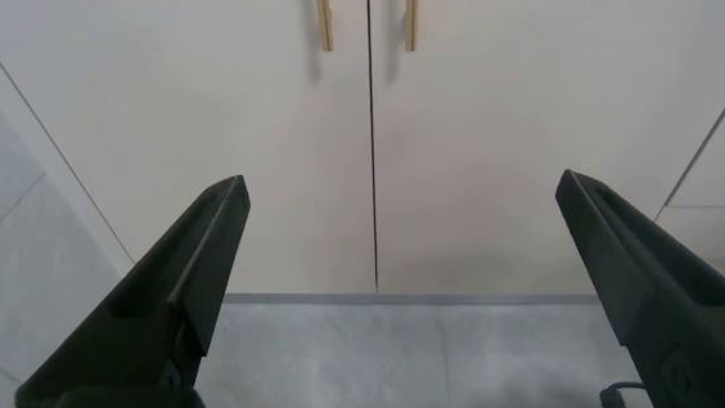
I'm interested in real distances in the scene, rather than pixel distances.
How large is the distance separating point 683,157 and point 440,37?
0.321 m

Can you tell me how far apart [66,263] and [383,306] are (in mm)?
469

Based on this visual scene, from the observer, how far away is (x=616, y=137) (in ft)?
1.430

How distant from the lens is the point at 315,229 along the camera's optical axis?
1.735 ft

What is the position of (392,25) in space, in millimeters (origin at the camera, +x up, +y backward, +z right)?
(152, -356, 26)

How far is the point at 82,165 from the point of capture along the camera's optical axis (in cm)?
47.1

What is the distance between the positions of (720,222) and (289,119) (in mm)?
564

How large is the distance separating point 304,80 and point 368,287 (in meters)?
0.330

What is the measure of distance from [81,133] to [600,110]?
53.4cm

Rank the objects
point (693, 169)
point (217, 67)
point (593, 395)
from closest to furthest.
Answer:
point (217, 67) → point (693, 169) → point (593, 395)

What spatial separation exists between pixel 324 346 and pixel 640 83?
0.568m

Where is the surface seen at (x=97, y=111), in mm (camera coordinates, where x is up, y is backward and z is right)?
(92, -421, -264)

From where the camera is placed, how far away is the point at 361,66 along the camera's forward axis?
38.3 cm

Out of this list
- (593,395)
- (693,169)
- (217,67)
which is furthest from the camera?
(593,395)

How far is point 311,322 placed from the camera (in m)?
0.716

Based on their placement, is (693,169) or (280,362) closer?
(693,169)

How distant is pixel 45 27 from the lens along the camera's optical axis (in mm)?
367

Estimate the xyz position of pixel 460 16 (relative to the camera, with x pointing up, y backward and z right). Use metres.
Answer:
(0.159, -0.350, 0.083)

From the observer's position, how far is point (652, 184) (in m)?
0.482

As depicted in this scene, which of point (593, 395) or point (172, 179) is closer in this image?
point (172, 179)

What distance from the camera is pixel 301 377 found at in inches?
26.18

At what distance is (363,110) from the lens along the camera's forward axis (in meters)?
0.413
